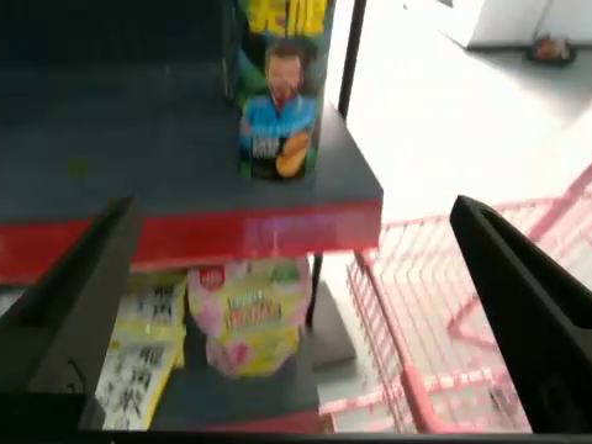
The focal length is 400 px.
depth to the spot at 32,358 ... 6.1 cm
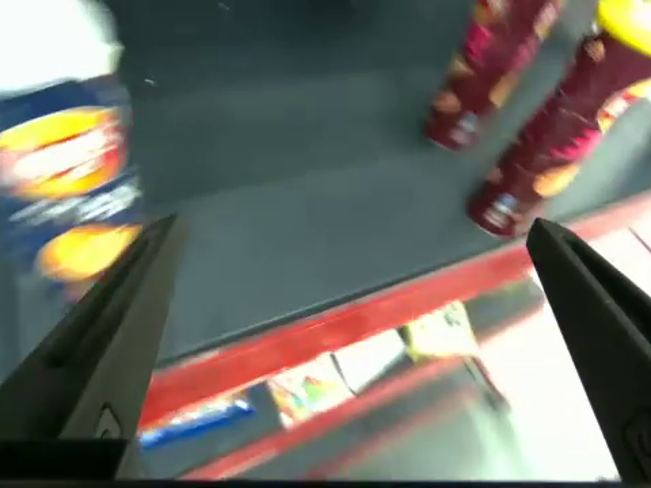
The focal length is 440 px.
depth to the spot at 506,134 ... 54.5 cm
